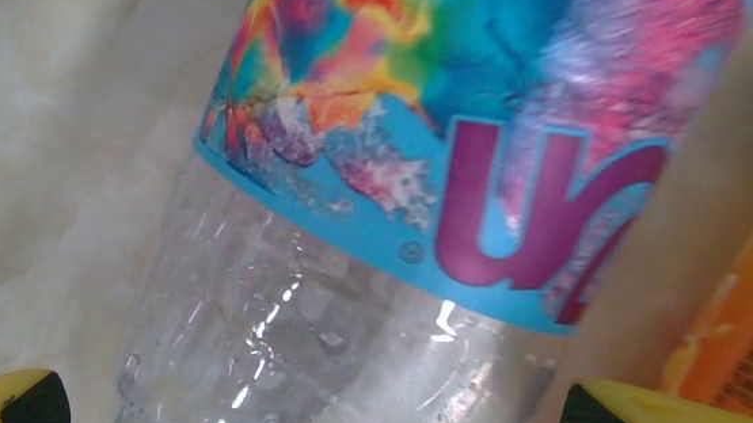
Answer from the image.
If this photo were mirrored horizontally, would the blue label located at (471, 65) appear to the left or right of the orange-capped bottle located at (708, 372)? Right.
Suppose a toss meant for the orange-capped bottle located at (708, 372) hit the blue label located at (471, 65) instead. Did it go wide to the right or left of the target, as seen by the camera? Left.
